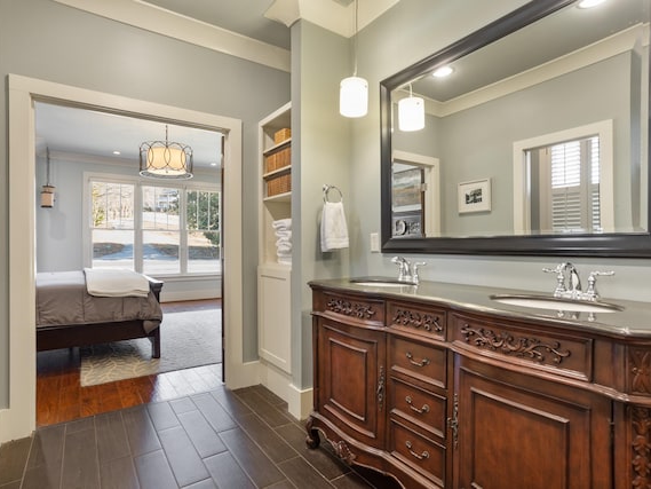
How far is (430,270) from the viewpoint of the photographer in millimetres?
2130

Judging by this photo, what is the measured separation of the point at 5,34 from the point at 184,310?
4788 mm

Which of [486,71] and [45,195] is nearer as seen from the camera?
[486,71]

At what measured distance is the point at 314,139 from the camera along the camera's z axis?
2.50m

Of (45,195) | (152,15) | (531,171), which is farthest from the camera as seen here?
(45,195)

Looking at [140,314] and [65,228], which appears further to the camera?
[65,228]

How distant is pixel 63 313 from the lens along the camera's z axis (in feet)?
10.7

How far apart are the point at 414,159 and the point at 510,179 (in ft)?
2.03

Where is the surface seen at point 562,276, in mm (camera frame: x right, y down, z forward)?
(937, 127, 1442)

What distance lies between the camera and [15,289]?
2.19m

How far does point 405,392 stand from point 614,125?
4.39 ft

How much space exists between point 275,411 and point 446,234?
1691 mm

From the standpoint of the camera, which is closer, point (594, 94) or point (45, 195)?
point (594, 94)

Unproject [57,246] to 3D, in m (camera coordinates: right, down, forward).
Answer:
(-4.71, 0.04, 6.35)

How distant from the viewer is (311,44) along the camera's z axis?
250 cm

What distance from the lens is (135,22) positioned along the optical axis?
256cm

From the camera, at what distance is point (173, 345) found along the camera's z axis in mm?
4162

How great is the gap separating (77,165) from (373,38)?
20.6 feet

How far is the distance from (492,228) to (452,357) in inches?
29.9

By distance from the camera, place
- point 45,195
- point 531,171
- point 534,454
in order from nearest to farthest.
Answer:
point 534,454, point 531,171, point 45,195

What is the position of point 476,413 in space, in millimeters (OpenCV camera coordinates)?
(524, 587, 1262)

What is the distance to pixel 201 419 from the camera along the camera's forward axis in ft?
7.93

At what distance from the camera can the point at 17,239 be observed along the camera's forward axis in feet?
7.21
